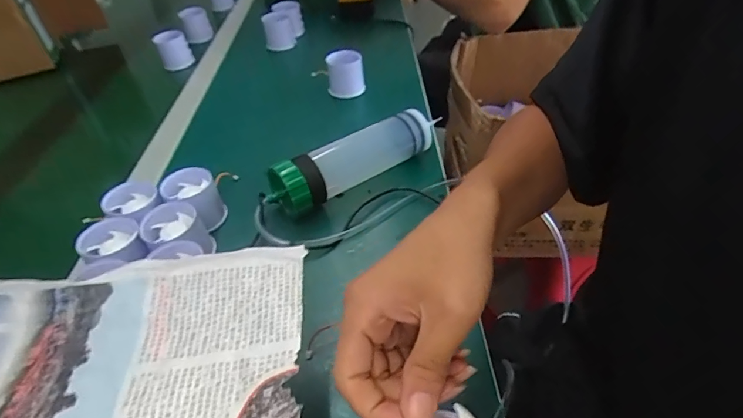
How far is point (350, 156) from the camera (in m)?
0.465
